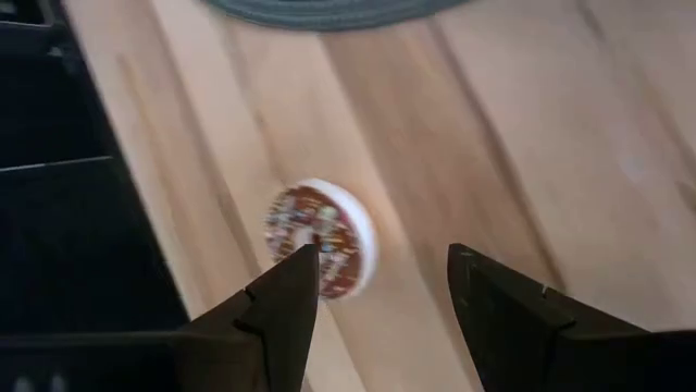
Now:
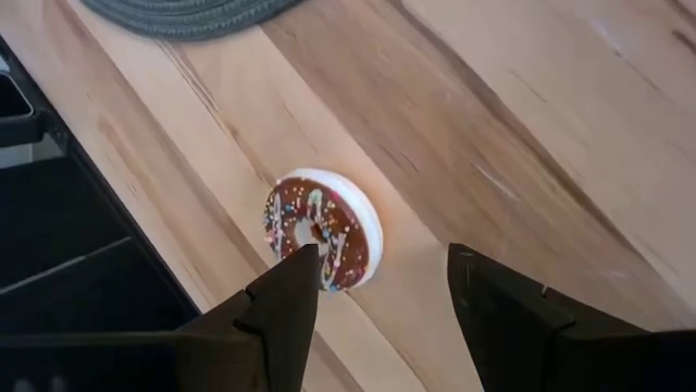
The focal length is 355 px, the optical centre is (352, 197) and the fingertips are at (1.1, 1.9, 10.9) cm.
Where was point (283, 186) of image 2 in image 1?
[297, 192]
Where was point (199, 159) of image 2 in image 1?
[216, 131]
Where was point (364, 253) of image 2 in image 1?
[356, 273]
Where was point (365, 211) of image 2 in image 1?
[366, 233]
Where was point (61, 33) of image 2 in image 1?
out of view
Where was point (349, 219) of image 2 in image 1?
[352, 242]
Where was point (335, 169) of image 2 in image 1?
[348, 187]
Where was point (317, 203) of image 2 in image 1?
[326, 219]
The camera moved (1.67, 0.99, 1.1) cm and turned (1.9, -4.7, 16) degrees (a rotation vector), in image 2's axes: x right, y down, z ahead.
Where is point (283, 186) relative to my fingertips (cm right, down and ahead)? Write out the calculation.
Match in image 1: (297, 192)
Lens distortion: small
With the camera's turn undone = (297, 192) rotated by (-1.9, 4.7, -16) degrees = (328, 215)
Parallax in x = 328 - 283 = 45 px
Pixels from centre = 328 - 352 = -24 px
Depth = (focal length · move right - pixels from centre · move ahead) / parallax = (355 · 1.67 - (-24) · 1.1) / 45 = (592.85 - (-26.4)) / 45 = 619.25 / 45 = 13.8 cm
Right of the camera = (x - centre x) · depth / focal length = (283 - 352) · 13.8 / 355 = -2.7 cm
Down from the camera = (y - centre y) · depth / focal length = (186 - 197) · 13.8 / 355 = -0.4 cm
Offset = (right, down, depth) - fingertips = (-2.7, -0.4, 13.8) - (1.1, 1.9, 10.9) = (-3.8, -2.3, 2.9) cm
Between the fingers? no
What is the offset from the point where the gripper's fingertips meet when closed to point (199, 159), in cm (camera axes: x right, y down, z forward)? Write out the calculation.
Match in image 1: (216, 131)
Lens distortion: small
With the camera's turn undone = (216, 131) rotated by (-1.9, 4.7, -16) degrees = (238, 179)
Parallax in x = 238 - 199 = 39 px
Pixels from centre = 238 - 352 = -114 px
Depth = (focal length · move right - pixels from centre · move ahead) / parallax = (355 · 1.67 - (-114) · 1.1) / 39 = (592.85 - (-125.4)) / 39 = 718.25 / 39 = 18.4 cm
Right of the camera = (x - centre x) · depth / focal length = (199 - 352) · 18.4 / 355 = -7.9 cm
Down from the camera = (y - centre y) · depth / focal length = (159 - 197) · 18.4 / 355 = -2.0 cm
Offset = (right, down, depth) - fingertips = (-7.9, -2.0, 18.4) - (1.1, 1.9, 10.9) = (-9.0, -3.9, 7.5) cm
Between the fingers? no
